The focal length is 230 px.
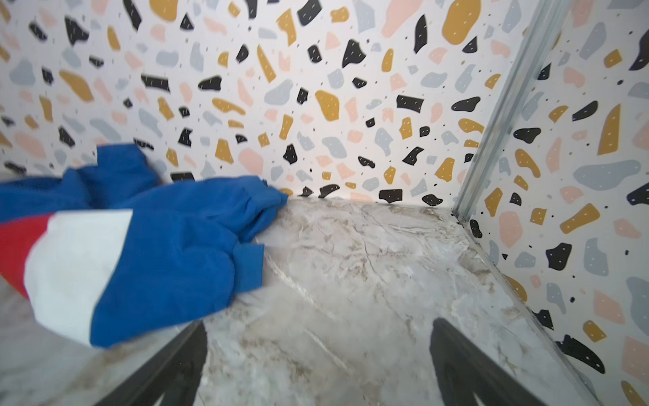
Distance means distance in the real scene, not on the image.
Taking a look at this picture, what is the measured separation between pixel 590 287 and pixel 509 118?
10.97 inches

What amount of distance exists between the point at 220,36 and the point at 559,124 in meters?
0.57

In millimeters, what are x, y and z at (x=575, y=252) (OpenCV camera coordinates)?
(358, 67, 318)

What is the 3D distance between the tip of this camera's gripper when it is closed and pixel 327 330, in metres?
0.21

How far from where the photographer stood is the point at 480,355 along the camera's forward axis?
0.07m

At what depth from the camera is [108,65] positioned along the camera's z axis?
432 mm

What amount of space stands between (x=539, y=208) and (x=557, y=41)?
246mm

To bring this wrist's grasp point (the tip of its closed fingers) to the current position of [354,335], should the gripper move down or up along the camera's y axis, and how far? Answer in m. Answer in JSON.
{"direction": "down", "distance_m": 0.100}

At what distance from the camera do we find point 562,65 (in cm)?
34.7

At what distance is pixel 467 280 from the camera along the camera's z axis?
0.35 meters

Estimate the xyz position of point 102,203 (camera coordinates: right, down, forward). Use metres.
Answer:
(-0.407, 0.003, 0.426)

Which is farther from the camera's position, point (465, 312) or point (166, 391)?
point (465, 312)

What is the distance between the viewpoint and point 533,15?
367 millimetres

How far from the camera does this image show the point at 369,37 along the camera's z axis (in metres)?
0.39

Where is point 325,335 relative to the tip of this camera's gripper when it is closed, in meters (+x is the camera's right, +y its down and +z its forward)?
(0.008, 0.099, 0.177)

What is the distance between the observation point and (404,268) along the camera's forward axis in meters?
0.37

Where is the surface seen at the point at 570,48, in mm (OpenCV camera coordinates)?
(373, -212, 338)

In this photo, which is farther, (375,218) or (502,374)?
(375,218)

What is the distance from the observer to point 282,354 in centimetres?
25.2

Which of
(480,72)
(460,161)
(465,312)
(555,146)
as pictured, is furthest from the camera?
(460,161)

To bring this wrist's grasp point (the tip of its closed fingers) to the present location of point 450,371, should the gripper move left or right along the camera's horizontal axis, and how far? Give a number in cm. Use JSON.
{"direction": "right", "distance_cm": 4.8}

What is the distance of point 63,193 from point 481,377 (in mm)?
578

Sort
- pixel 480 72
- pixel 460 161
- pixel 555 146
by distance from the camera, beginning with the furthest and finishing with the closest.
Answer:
pixel 460 161
pixel 480 72
pixel 555 146

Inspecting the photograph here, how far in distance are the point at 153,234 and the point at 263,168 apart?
270mm

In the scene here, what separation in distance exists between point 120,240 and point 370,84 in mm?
447

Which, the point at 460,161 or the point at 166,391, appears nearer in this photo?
the point at 166,391

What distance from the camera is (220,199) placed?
0.38m
